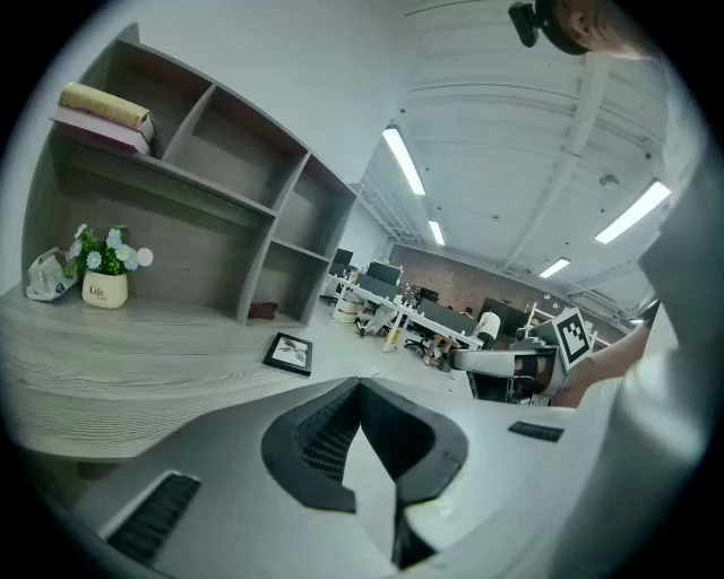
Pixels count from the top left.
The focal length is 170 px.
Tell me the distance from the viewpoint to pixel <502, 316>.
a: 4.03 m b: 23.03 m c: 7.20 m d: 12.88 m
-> a
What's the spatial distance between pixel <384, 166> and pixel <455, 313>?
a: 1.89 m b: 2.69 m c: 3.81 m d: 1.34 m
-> b
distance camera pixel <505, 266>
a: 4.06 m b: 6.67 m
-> a
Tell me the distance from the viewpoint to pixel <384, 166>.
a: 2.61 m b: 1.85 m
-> a
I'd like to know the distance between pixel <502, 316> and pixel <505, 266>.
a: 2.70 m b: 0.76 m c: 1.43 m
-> c
